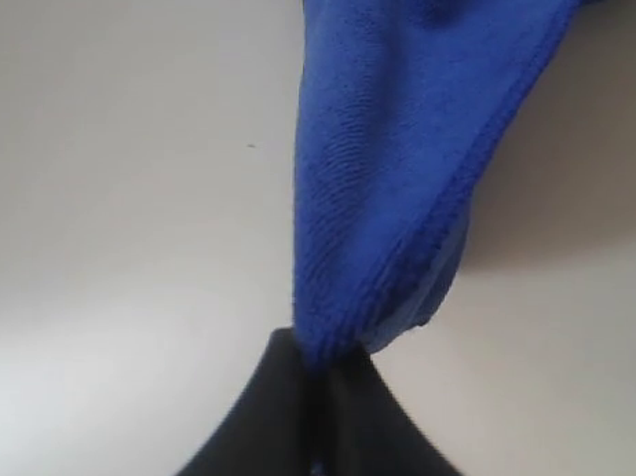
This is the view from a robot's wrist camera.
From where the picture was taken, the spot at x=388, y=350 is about 380 millimetres away.
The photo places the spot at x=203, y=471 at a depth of 76 millimetres.
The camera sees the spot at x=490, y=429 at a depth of 356 millimetres.
